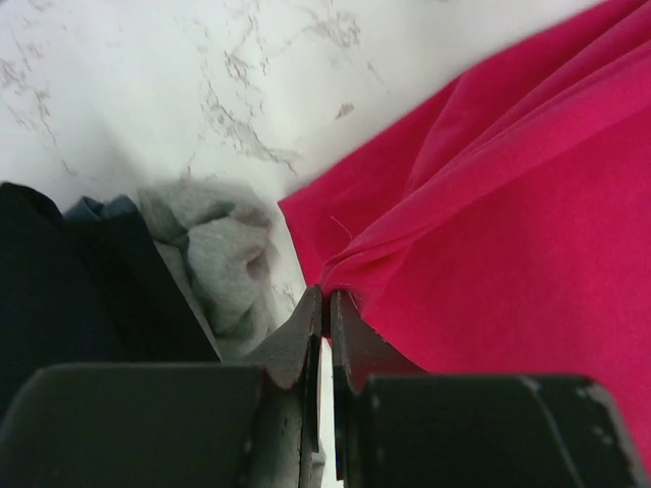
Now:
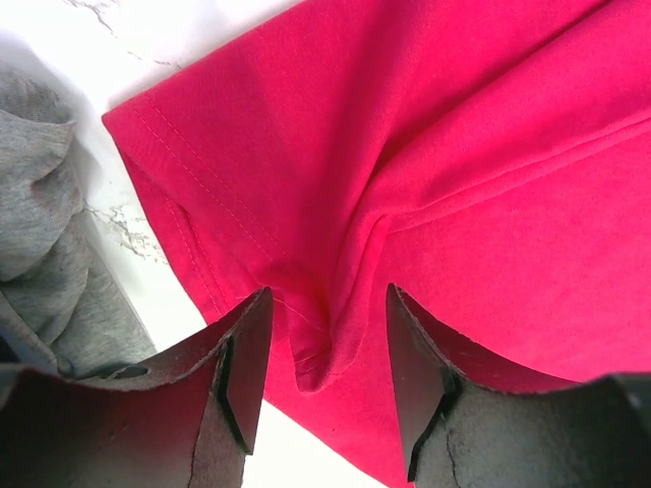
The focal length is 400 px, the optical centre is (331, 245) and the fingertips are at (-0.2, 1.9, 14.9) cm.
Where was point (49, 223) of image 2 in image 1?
[252, 288]
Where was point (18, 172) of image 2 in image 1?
[240, 257]
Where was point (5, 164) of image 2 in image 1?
[235, 252]
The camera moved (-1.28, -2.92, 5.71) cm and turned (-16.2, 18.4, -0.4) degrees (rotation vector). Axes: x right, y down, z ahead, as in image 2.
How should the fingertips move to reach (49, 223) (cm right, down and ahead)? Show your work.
In image 1: (252, 288)
Lens distortion: small
With the camera's turn undone = (252, 288) rotated by (16.2, -18.4, 0.4) degrees = (102, 170)
Parallax in x = 102 - 49 = 53 px
Pixels from centre = 102 - 331 = -229 px
Depth = (focal length × move right - pixels from centre × move ahead) / parallax = (400 × (-1.28) - (-229) × 5.71) / 53 = (-512 - (-1307.59)) / 53 = 795.59 / 53 = 15.0 cm
Right of the camera ≈ -10.7 cm
Down from the camera ≈ -0.9 cm
From the fingertips = (right, down, depth) - fingertips = (-10.7, -0.9, 15.0) - (-0.2, 1.9, 14.9) = (-10.5, -2.8, 0.1) cm
Would closing now pinch that exact spot? no
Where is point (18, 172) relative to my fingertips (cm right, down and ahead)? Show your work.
In image 1: (240, 257)
Lens distortion: small
With the camera's turn undone = (240, 257) rotated by (16.2, -18.4, 0.4) degrees = (82, 133)
Parallax in x = 82 - 18 = 64 px
Pixels from centre = 82 - 331 = -249 px
Depth = (focal length × move right - pixels from centre × move ahead) / parallax = (400 × (-1.28) - (-249) × 5.71) / 64 = (-512 - (-1421.79)) / 64 = 909.79 / 64 = 14.2 cm
Right of the camera ≈ -11.3 cm
Down from the camera ≈ -2.6 cm
From the fingertips = (right, down, depth) - fingertips = (-11.3, -2.6, 14.2) - (-0.2, 1.9, 14.9) = (-11.1, -4.5, -0.7) cm
Would closing now pinch that exact spot? no
